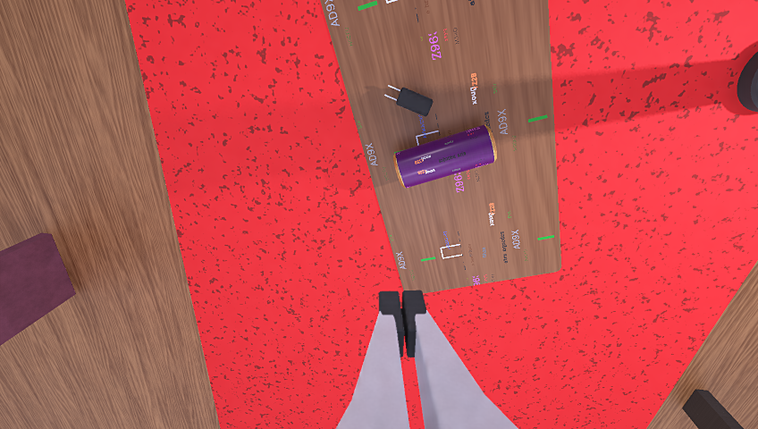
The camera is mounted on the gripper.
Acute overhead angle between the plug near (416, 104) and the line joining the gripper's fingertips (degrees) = 21°
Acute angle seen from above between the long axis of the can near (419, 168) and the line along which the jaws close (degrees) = 19°
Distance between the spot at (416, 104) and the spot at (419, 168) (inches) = 3 inches
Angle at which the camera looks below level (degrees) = 65°
